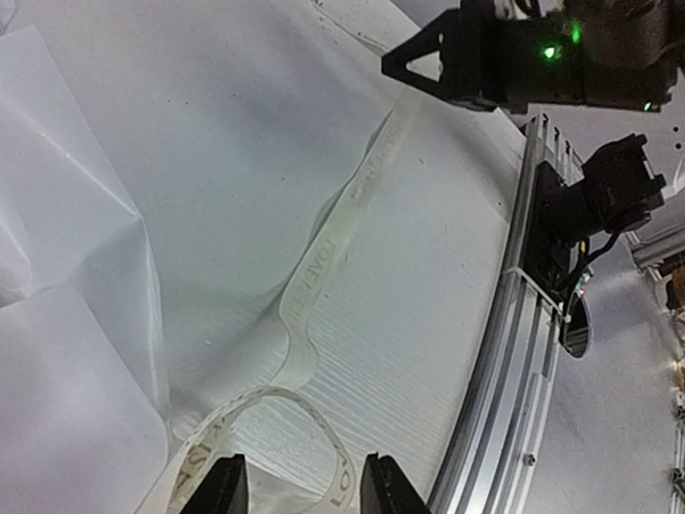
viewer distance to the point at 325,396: 28.2 centimetres
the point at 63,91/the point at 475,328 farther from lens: the point at 475,328
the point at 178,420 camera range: 22.7 centimetres
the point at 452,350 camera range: 36.1 centimetres
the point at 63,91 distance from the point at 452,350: 32.7 centimetres
